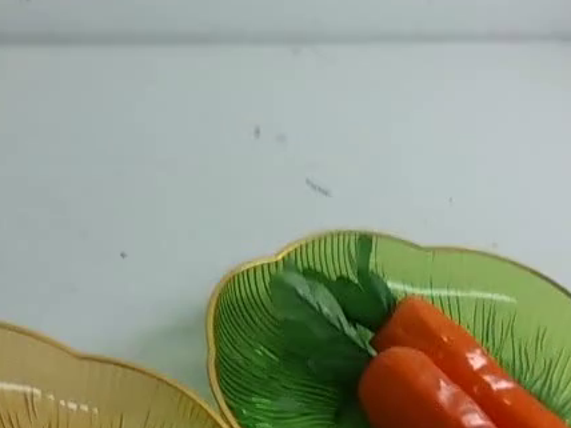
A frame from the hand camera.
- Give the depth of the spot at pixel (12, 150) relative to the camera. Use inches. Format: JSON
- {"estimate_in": 27.2}
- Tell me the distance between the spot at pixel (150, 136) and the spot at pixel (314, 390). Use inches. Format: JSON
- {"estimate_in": 9.5}
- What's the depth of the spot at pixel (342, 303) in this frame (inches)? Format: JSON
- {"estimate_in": 23.5}
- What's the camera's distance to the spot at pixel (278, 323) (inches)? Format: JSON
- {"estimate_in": 22.5}
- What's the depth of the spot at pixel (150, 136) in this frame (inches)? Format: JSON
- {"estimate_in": 29.5}
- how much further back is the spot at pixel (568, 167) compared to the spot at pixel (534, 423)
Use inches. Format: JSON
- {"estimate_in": 12.8}
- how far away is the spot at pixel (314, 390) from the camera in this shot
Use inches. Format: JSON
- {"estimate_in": 22.5}
